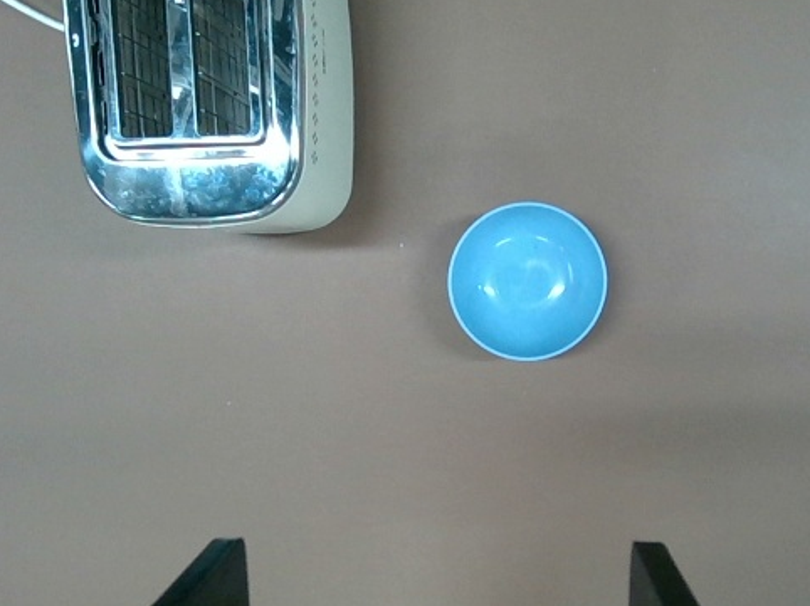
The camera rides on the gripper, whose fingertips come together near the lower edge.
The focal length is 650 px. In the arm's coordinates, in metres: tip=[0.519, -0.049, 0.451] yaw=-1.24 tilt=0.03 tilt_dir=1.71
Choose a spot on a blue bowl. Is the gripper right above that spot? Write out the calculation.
Blue bowl: pixel (528, 281)
Going straight down, the gripper lands at: (484, 360)
Gap right in the picture ≈ 0.041 m
Gap up in the picture ≈ 0.075 m
Picture right, in the arm's axes = (cos(yaw), sin(yaw)) = (cos(-1.24), sin(-1.24)) = (0.325, -0.946)
Picture up, in the arm's axes = (-sin(yaw), cos(yaw)) = (0.946, 0.325)
Move = gap right × picture right + gap up × picture up = 0.041 × (0.325, -0.946) + 0.075 × (0.946, 0.325) = (0.084, -0.014) m
Target = tip + move = (0.519, -0.049) + (0.084, -0.014) = (0.603, -0.063) m
Distance to move = √(0.084² + (-0.014)²) = 0.085 m
Lined up (within 0.02 m)? 0.085 ≥ 0.02, so no
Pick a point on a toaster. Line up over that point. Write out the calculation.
Toaster: pixel (207, 69)
Going straight down, the gripper lands at: (484, 360)
Gap right in the picture ≈ -0.182 m
Gap up in the picture ≈ 0.222 m
Picture right, in the arm's axes = (cos(yaw), sin(yaw)) = (cos(-1.24), sin(-1.24)) = (0.325, -0.946)
Picture up, in the arm's axes = (-sin(yaw), cos(yaw)) = (0.946, 0.325)
Move = gap right × picture right + gap up × picture up = -0.182 × (0.325, -0.946) + 0.222 × (0.946, 0.325) = (0.151, 0.244) m
Target = tip + move = (0.519, -0.049) + (0.151, 0.244) = (0.670, 0.195) m
Distance to move = √(0.151² + 0.244²) = 0.287 m
Lined up before the move (within 0.02 m)? 0.287 ≥ 0.02, so no
